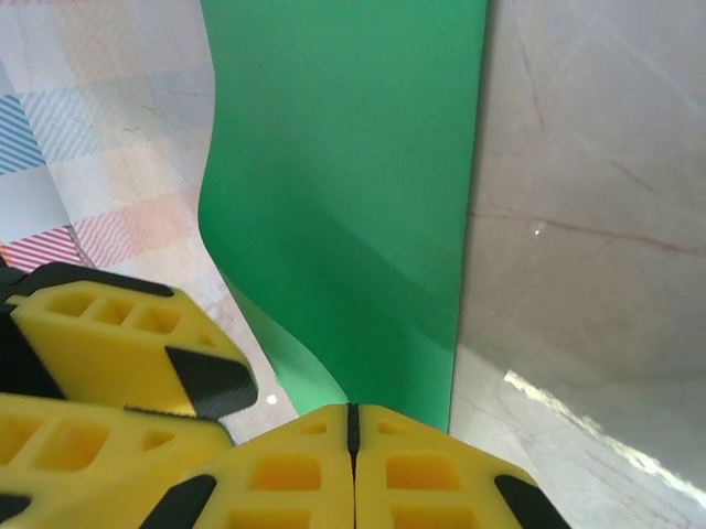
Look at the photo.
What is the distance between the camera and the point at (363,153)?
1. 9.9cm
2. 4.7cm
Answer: 1.
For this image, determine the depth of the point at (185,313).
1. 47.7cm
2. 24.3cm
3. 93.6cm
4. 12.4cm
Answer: 4.
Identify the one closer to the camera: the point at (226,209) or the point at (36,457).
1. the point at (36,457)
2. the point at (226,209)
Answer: 1.
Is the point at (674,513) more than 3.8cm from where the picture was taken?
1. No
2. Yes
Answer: 2.
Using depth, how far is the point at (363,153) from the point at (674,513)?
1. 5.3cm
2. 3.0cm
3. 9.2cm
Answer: 3.
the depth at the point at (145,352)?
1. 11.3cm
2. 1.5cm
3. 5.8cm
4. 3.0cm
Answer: 1.
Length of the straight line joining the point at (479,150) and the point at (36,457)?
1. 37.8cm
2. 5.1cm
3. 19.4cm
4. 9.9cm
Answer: 4.
